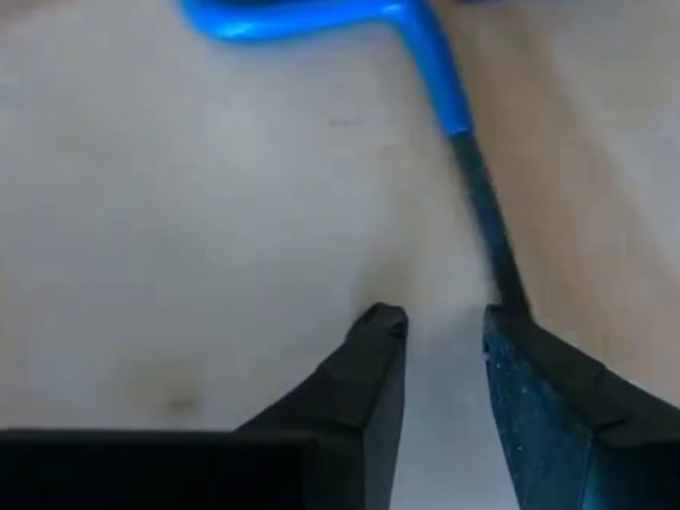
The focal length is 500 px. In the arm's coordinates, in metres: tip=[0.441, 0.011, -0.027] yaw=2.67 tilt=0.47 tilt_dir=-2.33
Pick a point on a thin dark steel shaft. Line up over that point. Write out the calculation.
Thin dark steel shaft: pixel (487, 212)
Going straight down, the gripper lands at: (453, 329)
Offset right in the image ≈ 0.006 m
Offset up in the image ≈ 0.024 m
Image right, in the arm's axes = (cos(yaw), sin(yaw)) = (cos(2.67), sin(2.67)) = (-0.891, 0.454)
Image up, in the arm's axes = (-sin(yaw), cos(yaw)) = (-0.454, -0.891)
Move = offset right * image right + offset up * image up = 0.006 * (-0.891, 0.454) + 0.024 * (-0.454, -0.891) = (-0.016, -0.019) m
Target = tip + move = (0.441, 0.011) + (-0.016, -0.019) = (0.425, -0.008) m
Distance to move = sqrt((-0.016)^2 + (-0.019)^2) = 0.025 m
Already lined up (within 0.02 m)? 0.025 >= 0.02, so no
